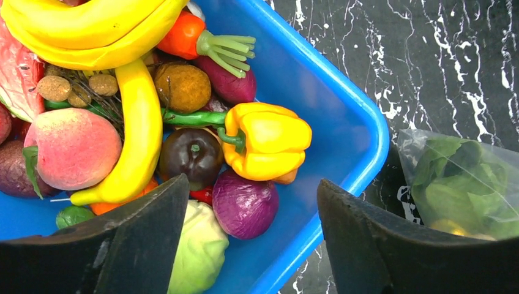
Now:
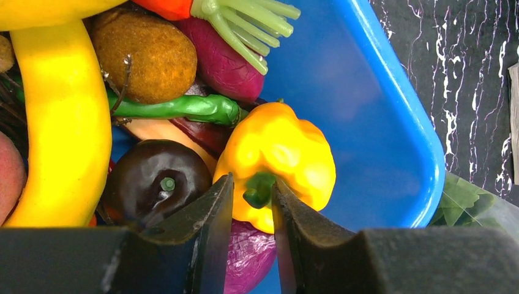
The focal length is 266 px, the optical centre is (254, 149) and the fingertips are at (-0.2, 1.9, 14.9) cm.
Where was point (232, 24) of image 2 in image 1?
[220, 54]
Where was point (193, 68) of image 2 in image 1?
[208, 88]
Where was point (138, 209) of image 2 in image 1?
[181, 166]
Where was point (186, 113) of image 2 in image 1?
[211, 122]
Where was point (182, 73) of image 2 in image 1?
[201, 92]
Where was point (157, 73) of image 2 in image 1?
[187, 96]
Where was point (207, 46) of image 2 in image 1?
[213, 72]
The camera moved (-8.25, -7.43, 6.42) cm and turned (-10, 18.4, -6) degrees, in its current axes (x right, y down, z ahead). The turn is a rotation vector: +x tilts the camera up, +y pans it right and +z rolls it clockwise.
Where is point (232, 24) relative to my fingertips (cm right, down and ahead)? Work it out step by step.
Same point in image 1: (220, 54)
Lens distortion: small
With the camera's turn undone = (220, 54) rotated by (10, -18.4, 6) degrees = (134, -24)
Parallax in x = 134 - 232 = -98 px
Pixels from centre = 134 - 254 = -120 px
Depth = (focal length × move right - pixels from centre × move ahead) / parallax = (266 × (-8.25) - (-120) × 6.42) / (-98) = (-2194.5 - (-770.4)) / (-98) = -1424.1 / (-98) = 14.5 cm
Right of the camera = (x - centre x) × depth / focal length = (232 - 254) × 14.5 / 266 = -1.2 cm
Down from the camera = (y - centre y) × depth / focal length = (24 - 149) × 14.5 / 266 = -6.8 cm
From the fingertips = (right, down, depth) - fingertips = (-1.2, -6.8, 14.5) - (-0.2, 1.9, 14.9) = (-1.0, -8.7, -0.4) cm
Between the fingers? no
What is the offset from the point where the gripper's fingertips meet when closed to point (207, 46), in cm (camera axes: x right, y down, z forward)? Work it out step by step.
Same point in image 1: (213, 72)
Lens distortion: small
With the camera's turn undone = (213, 72) rotated by (10, -18.4, 6) degrees = (123, -4)
Parallax in x = 123 - 207 = -84 px
Pixels from centre = 123 - 254 = -131 px
Depth = (focal length × move right - pixels from centre × move ahead) / parallax = (266 × (-8.25) - (-131) × 6.42) / (-84) = (-2194.5 - (-841.02)) / (-84) = -1353.48 / (-84) = 16.1 cm
Right of the camera = (x - centre x) × depth / focal length = (207 - 254) × 16.1 / 266 = -2.8 cm
Down from the camera = (y - centre y) × depth / focal length = (46 - 149) × 16.1 / 266 = -6.2 cm
From the fingertips = (right, down, depth) - fingertips = (-2.8, -6.2, 16.1) - (-0.2, 1.9, 14.9) = (-2.6, -8.1, 1.2) cm
Between the fingers? no
